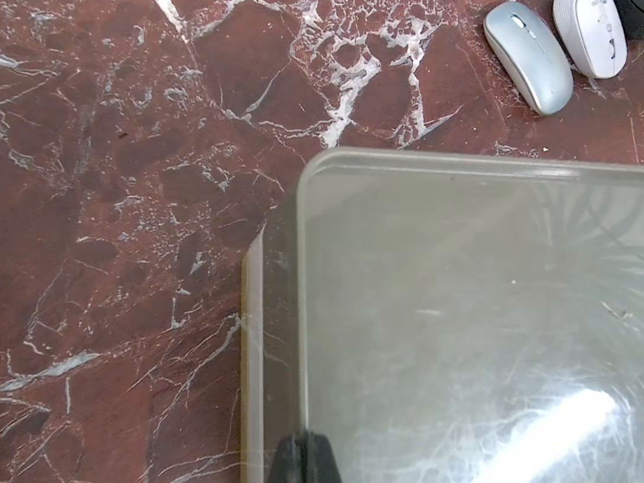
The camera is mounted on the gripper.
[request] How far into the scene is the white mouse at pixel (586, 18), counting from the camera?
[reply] 39.3 centimetres
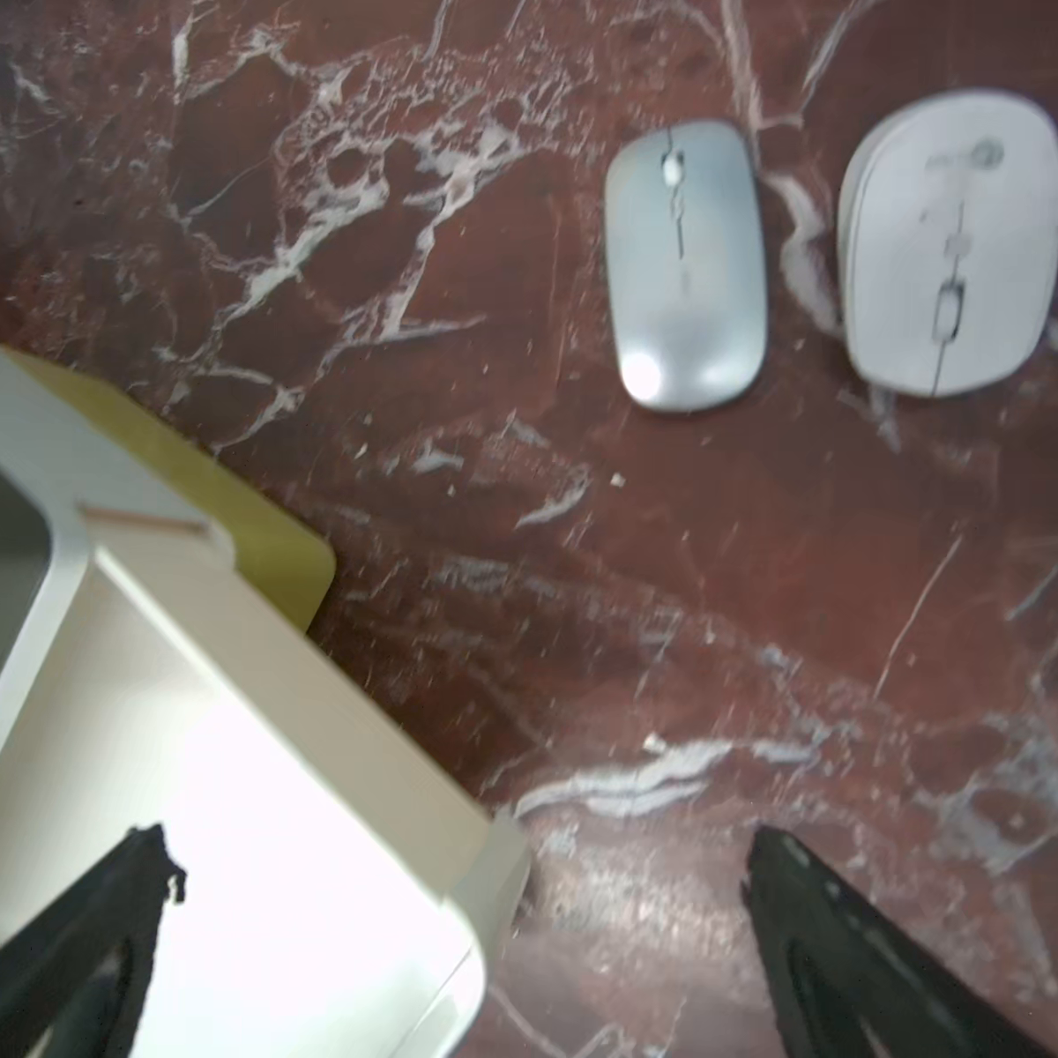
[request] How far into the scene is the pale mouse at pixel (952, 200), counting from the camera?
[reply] 19.4 centimetres
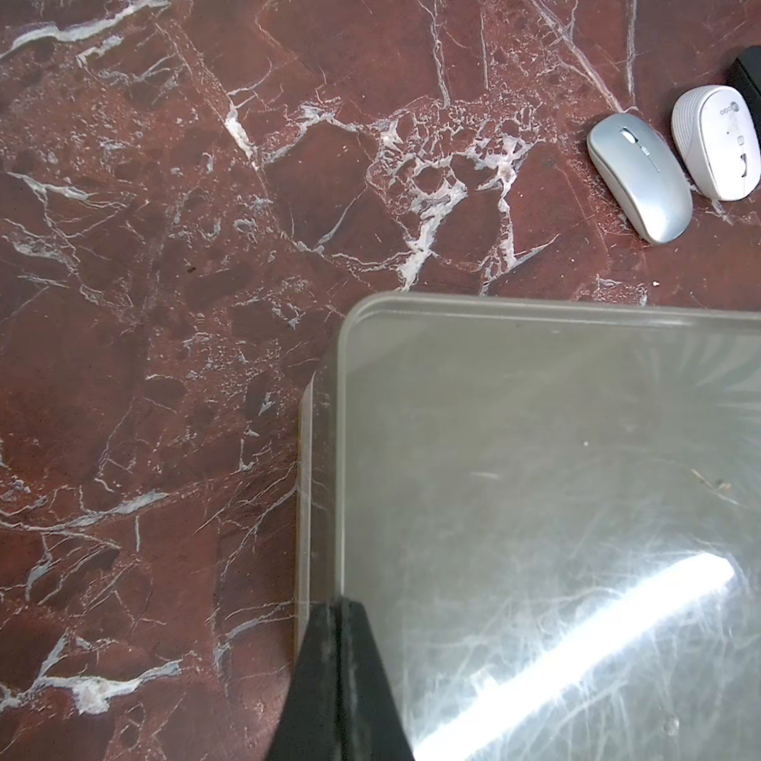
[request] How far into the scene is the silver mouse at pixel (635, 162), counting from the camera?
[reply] 35.0 centimetres
